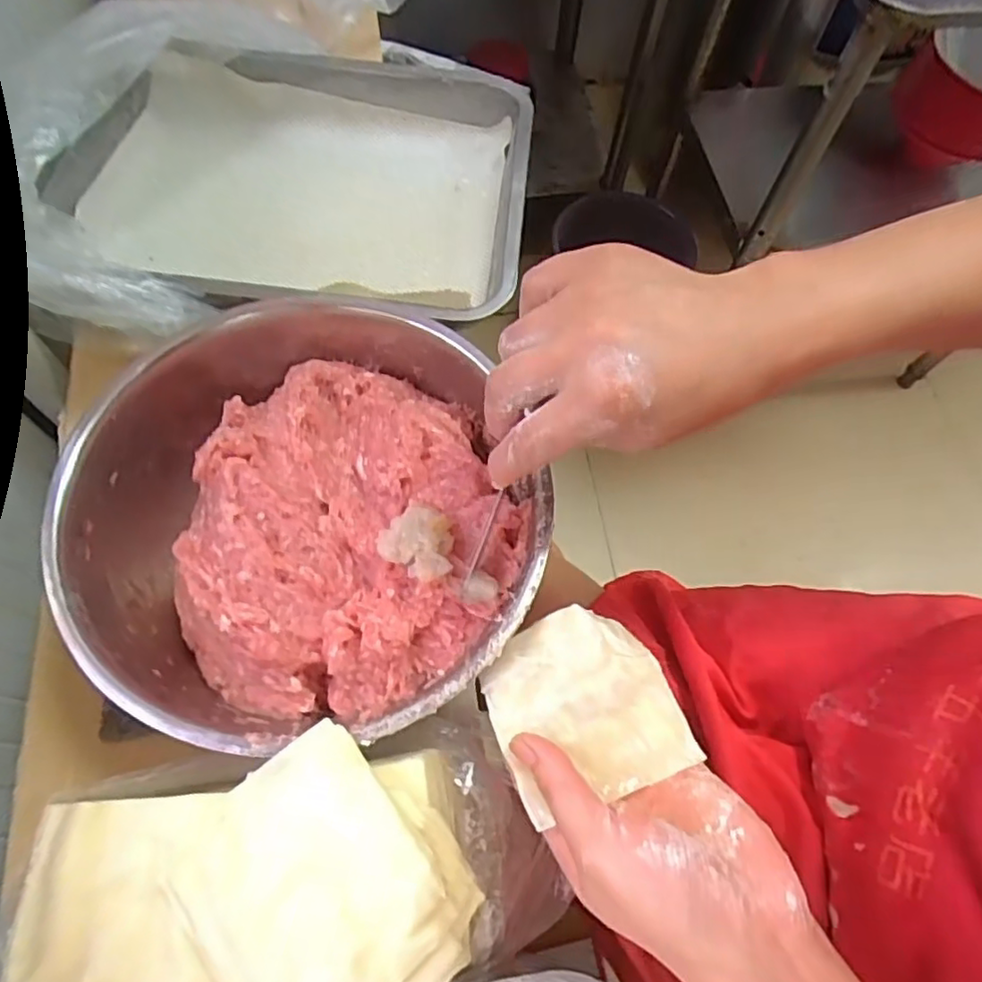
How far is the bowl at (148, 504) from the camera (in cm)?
35.7
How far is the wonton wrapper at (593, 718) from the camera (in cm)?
29.7
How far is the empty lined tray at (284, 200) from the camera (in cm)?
49.0
